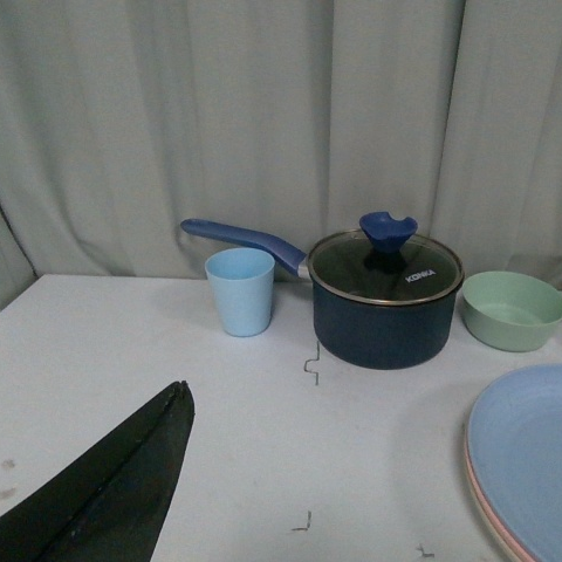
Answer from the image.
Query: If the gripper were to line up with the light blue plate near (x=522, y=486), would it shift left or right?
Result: right
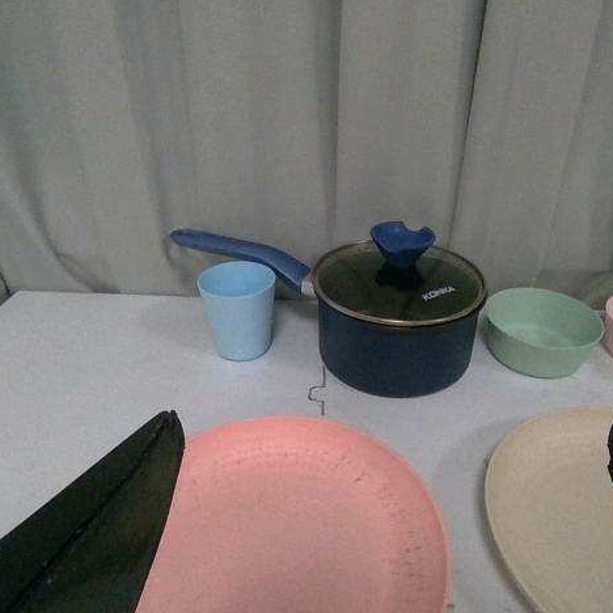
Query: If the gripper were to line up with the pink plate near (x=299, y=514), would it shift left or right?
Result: left
